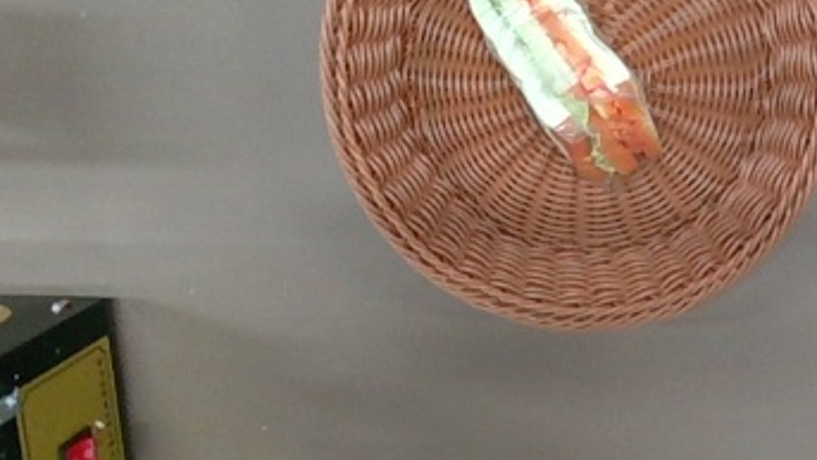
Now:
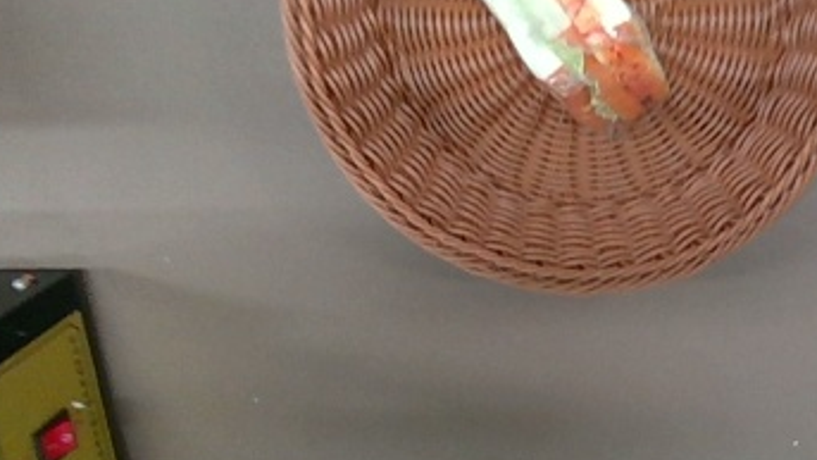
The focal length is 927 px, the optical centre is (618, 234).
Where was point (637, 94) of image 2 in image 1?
[632, 149]
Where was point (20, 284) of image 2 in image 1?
[57, 308]
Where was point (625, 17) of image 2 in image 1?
[625, 77]
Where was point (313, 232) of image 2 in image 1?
[330, 269]
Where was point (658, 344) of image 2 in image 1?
[644, 384]
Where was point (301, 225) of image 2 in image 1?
[319, 262]
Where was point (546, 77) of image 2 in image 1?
[555, 126]
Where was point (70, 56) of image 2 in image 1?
[121, 101]
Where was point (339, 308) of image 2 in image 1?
[349, 342]
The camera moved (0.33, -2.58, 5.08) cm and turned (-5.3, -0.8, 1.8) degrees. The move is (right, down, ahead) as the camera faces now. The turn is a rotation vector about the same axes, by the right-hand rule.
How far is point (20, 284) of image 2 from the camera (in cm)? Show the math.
Match in image 1: (57, 308)
Lens distortion: small
Corrected for the turn = (57, 308) rotated by (5.3, 0.8, -1.8) degrees = (78, 239)
Parallax in x = 78 - 20 = 58 px
Pixels from centre = 78 - 618 = -540 px
Depth = (focal length × move right - pixels from centre × move ahead) / parallax = (927 × 0.33 - (-540) × 5.08) / 58 = (305.91 - (-2743.2)) / 58 = 3049.11 / 58 = 52.6 cm
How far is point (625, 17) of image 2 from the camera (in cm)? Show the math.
Match in image 1: (625, 77)
Lens distortion: small
Corrected for the turn = (625, 77) rotated by (5.3, 0.8, -1.8) degrees = (632, -13)
Parallax in y = -13 - 17 = -30 px
Pixels from centre = -13 - 234 = -247 px
Depth = (focal length × move down - pixels from centre × move ahead) / parallax = (927 × (-2.58) - (-247) × 5.08) / (-30) = (-2391.66 - (-1254.76)) / (-30) = -1136.9 / (-30) = 37.9 cm
